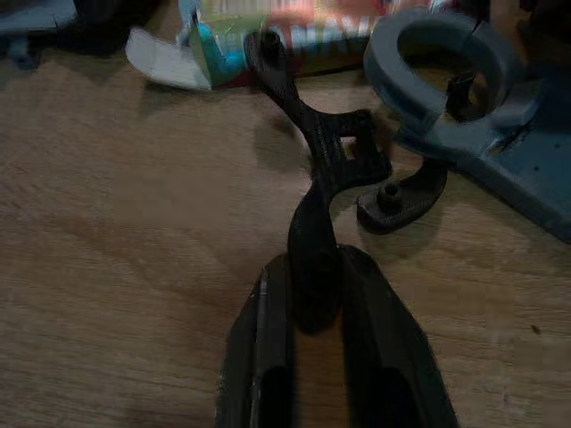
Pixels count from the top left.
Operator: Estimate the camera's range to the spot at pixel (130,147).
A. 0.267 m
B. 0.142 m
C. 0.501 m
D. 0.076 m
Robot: B.
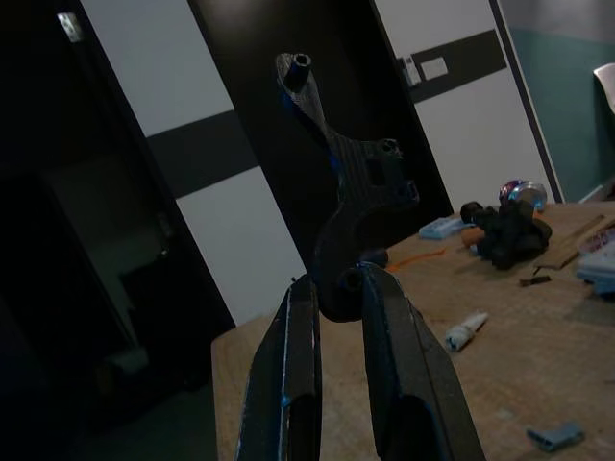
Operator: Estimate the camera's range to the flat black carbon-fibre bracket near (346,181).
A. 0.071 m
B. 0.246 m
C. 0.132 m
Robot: C.
